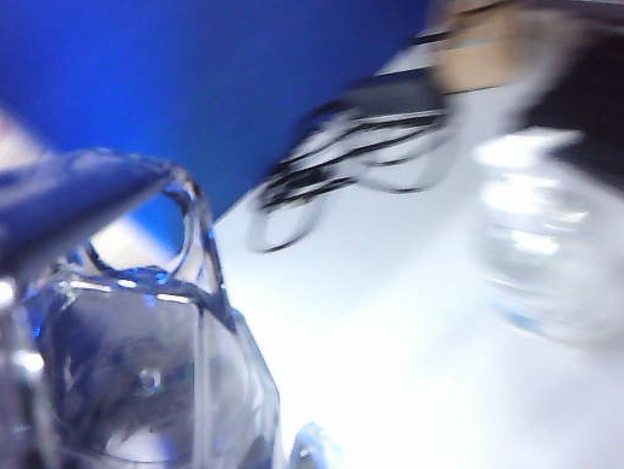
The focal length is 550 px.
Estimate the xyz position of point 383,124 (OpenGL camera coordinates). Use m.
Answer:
(0.084, 0.128, -0.639)

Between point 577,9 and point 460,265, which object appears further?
point 460,265

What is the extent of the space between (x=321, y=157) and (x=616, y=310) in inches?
14.69

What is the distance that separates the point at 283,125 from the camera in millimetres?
664

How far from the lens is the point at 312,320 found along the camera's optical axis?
528 millimetres

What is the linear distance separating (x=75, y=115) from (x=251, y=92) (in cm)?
18.5

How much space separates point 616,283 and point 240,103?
419 mm

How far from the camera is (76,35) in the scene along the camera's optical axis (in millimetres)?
508

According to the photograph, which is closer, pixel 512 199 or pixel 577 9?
pixel 512 199

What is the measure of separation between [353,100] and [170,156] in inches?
8.66

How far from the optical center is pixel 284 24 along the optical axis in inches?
23.67

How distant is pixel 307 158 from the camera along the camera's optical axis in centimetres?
66.8

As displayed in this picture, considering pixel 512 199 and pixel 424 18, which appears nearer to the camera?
pixel 512 199

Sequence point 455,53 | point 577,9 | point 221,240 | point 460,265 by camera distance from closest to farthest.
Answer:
point 577,9 → point 460,265 → point 455,53 → point 221,240

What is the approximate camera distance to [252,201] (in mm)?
678

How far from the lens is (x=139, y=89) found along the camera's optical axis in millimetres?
559

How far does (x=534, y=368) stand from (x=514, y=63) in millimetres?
326

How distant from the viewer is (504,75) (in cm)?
58.2

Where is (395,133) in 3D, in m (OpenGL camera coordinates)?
(0.095, 0.115, -0.622)

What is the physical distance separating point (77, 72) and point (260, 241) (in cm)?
24.9

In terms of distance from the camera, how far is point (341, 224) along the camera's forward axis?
1.912ft

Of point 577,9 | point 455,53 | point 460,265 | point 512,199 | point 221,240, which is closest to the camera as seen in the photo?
point 512,199

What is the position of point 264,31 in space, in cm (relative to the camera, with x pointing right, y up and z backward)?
(-5.1, 21.8, -59.4)
